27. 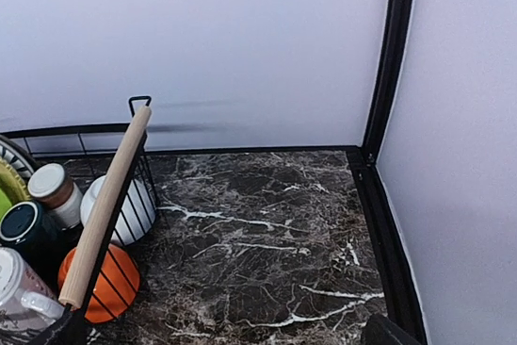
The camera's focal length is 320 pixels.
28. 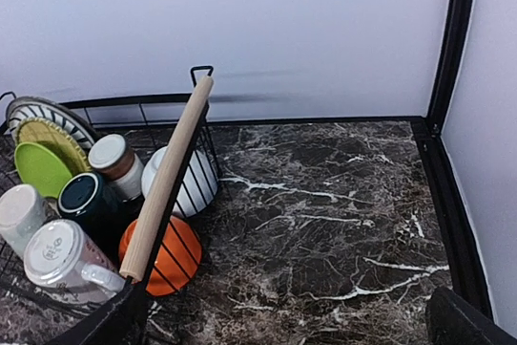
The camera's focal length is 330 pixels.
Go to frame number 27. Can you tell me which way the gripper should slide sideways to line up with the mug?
left
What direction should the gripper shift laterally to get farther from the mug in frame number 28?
right
